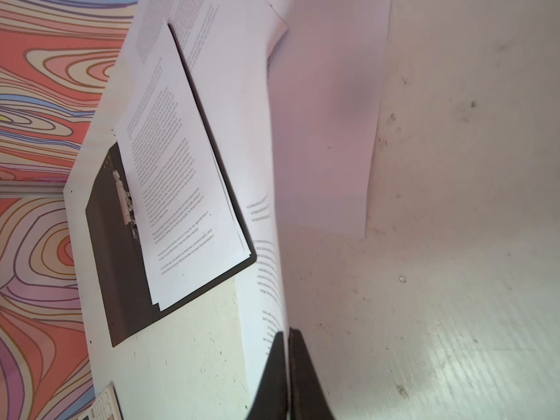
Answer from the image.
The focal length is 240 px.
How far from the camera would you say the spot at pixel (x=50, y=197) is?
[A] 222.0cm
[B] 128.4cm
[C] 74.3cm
C

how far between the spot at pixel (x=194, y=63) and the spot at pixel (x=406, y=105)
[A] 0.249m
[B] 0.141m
A

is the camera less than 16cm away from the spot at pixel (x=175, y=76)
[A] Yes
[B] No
B

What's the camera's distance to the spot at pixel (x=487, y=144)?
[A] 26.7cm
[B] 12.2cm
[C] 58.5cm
B

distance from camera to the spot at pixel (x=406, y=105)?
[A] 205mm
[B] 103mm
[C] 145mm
C

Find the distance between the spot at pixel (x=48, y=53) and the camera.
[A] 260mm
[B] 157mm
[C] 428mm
C

